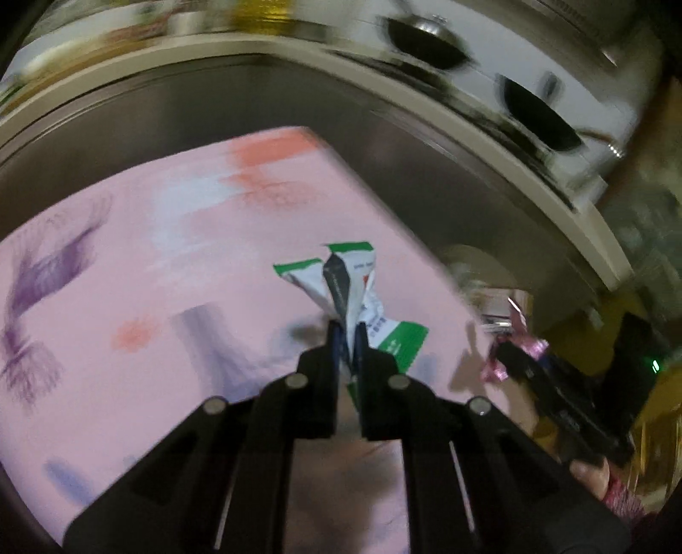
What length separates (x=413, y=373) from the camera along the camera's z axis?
0.228m

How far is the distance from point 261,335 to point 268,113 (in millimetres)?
686

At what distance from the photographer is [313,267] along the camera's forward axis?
0.126 m

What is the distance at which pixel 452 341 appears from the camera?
264mm

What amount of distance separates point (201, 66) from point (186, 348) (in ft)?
2.082

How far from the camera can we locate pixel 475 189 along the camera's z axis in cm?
51.0

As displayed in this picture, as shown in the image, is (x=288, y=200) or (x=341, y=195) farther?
(x=341, y=195)

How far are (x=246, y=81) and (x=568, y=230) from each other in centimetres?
91.3

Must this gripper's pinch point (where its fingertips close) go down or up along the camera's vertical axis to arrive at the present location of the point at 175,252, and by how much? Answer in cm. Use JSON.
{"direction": "up", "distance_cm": 5.2}

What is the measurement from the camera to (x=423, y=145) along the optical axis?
1.687 feet

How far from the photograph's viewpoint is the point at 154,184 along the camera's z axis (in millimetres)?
240

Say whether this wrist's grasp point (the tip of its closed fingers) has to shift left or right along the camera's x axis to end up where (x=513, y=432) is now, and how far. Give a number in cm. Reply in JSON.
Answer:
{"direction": "right", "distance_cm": 4.7}

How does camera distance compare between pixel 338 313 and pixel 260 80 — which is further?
pixel 260 80

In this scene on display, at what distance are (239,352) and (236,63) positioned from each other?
71.5 centimetres

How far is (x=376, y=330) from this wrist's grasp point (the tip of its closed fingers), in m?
0.025

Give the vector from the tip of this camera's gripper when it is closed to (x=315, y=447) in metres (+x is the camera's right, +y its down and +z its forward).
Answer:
(-0.022, 0.098, 0.033)

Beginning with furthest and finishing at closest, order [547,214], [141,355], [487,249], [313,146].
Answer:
[487,249] > [547,214] > [313,146] > [141,355]

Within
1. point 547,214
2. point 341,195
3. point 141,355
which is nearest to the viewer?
point 141,355

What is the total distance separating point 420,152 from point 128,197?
54.7cm

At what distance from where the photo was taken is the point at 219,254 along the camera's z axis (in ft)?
0.739

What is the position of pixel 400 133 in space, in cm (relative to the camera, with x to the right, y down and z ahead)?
(12.2, -30.4, 52.2)

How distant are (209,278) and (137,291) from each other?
71 mm

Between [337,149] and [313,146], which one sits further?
[337,149]

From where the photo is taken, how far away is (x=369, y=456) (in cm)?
17.1

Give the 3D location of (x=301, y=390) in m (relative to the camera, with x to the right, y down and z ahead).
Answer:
(-0.014, 0.038, 0.077)

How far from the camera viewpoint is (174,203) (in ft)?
0.775

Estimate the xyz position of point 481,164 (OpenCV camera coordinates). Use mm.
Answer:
(288, -225, 473)
